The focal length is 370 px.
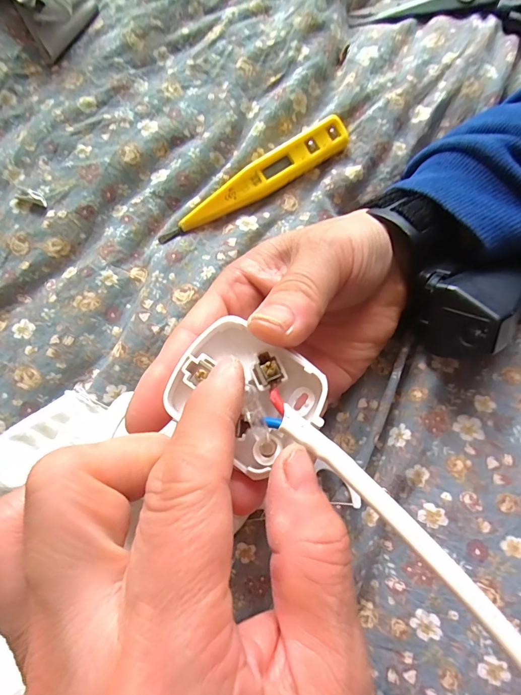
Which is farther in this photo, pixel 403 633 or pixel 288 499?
pixel 403 633

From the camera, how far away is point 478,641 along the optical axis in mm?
158

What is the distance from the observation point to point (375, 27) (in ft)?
0.77

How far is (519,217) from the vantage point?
6.62 inches

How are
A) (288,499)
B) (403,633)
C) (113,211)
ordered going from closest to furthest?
(288,499) → (403,633) → (113,211)

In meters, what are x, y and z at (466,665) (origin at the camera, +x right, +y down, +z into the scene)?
(0.088, 0.136, 0.157)

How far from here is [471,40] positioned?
22.8 centimetres

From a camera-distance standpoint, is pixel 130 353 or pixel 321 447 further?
pixel 130 353

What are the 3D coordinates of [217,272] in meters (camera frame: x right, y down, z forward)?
(-0.024, -0.042, 0.204)

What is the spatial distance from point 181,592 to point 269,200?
0.660 feet

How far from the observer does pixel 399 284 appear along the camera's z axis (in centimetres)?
18.6

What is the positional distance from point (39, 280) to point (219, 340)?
0.14 meters

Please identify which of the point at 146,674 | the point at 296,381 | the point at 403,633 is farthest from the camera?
the point at 403,633

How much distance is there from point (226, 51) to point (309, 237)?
0.17 m

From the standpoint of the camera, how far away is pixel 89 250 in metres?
0.21

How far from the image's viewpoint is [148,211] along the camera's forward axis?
0.708 ft

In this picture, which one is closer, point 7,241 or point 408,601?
point 408,601

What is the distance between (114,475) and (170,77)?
0.25 metres

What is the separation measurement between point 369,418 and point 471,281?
3.21 inches

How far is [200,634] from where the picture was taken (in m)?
0.07

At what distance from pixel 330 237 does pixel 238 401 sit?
0.08m

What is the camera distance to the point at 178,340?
14.4 cm

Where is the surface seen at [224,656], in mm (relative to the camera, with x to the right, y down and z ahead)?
(-7, 61, 72)
